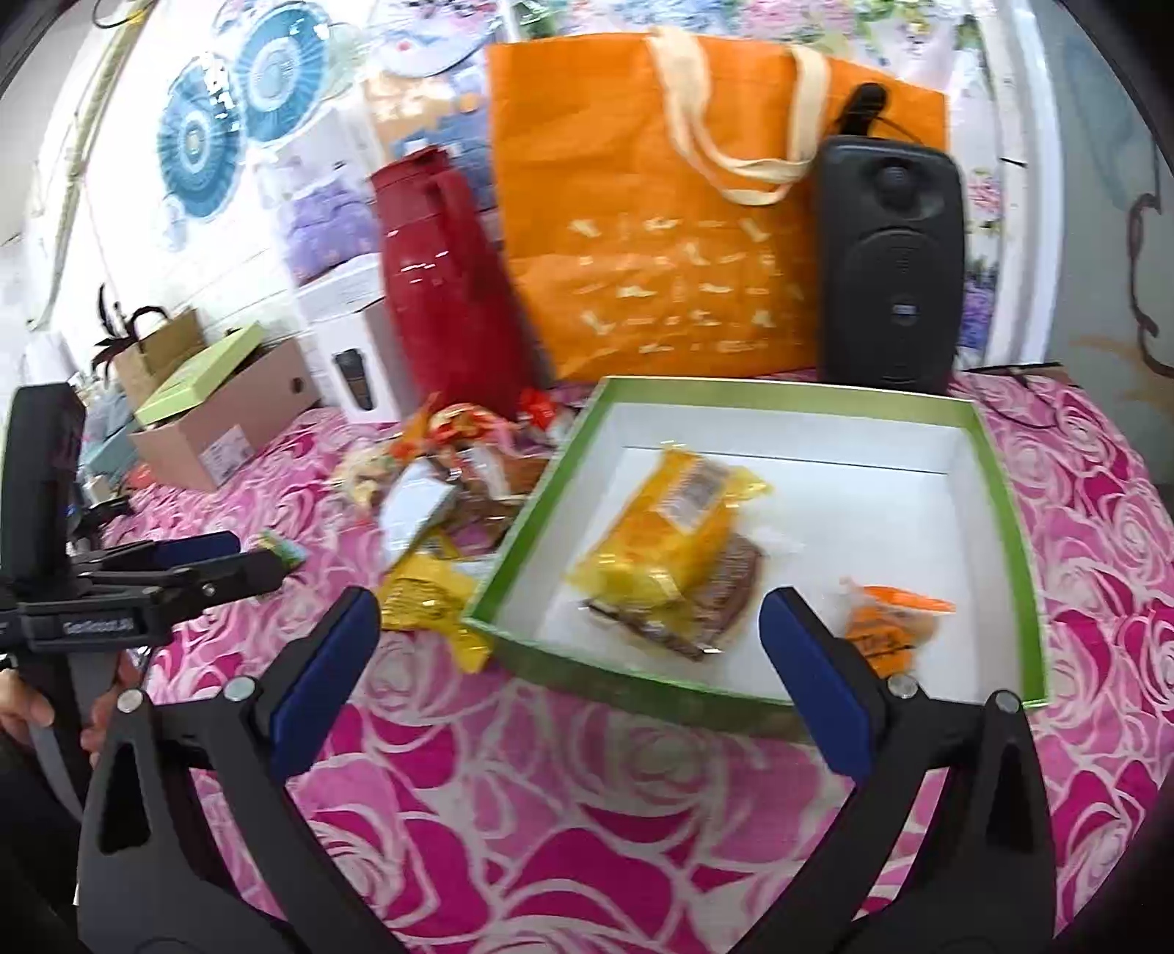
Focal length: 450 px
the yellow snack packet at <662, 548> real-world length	9.3 centimeters
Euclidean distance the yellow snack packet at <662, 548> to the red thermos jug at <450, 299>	31.3 centimeters
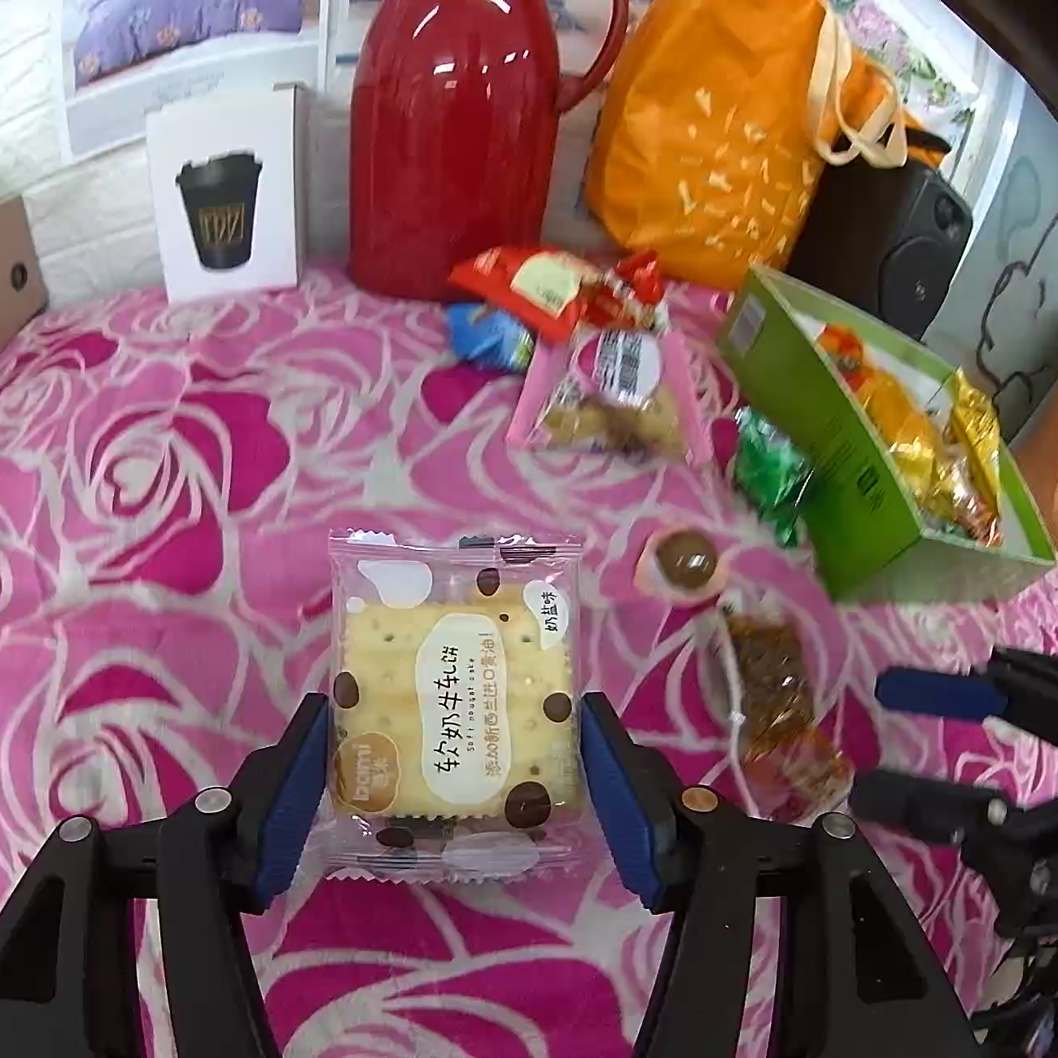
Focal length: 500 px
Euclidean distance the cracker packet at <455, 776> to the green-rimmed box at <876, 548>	20.8 centimeters
